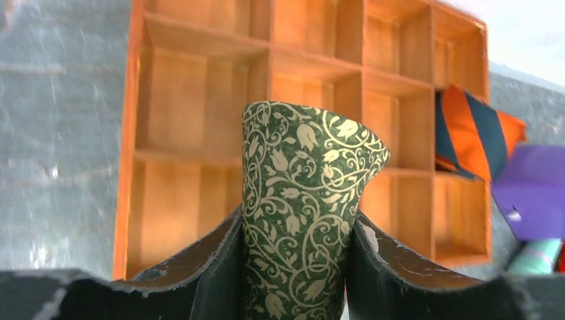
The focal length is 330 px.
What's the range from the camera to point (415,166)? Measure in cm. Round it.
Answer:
31 centimeters
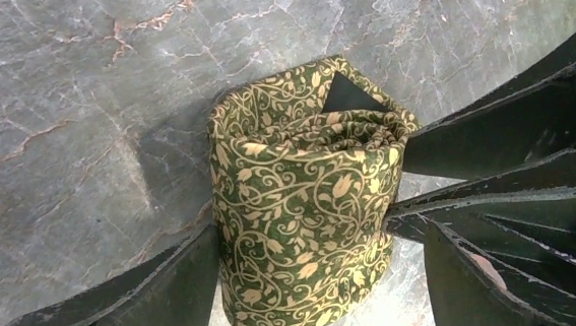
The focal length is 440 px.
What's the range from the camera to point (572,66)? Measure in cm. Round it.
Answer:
15 centimeters
